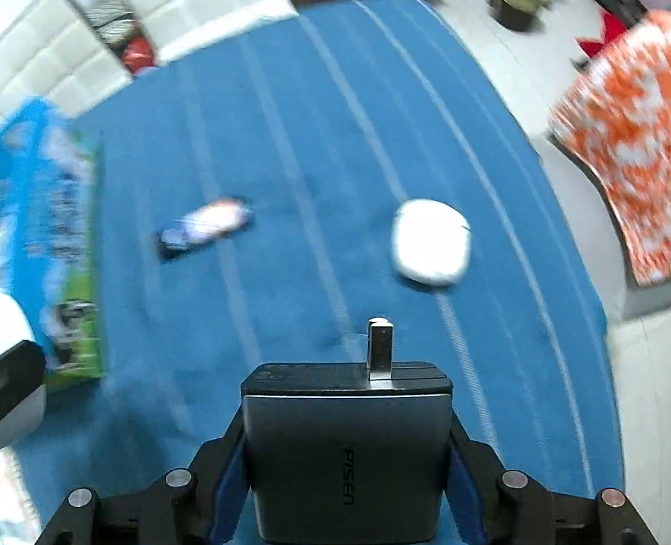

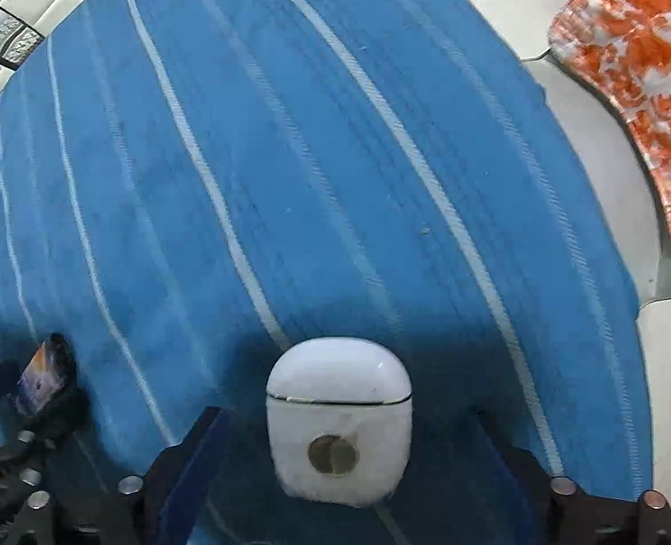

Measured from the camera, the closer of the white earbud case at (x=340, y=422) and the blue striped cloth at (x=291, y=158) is the white earbud case.
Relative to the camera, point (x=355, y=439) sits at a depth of 8.2 cm.
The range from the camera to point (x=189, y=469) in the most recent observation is 7.3 cm.
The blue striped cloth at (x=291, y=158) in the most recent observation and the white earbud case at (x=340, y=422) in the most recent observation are 8.0 cm apart.
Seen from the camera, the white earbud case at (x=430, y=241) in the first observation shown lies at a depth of 23.1 cm.
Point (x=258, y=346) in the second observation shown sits 10.7 cm from the camera.
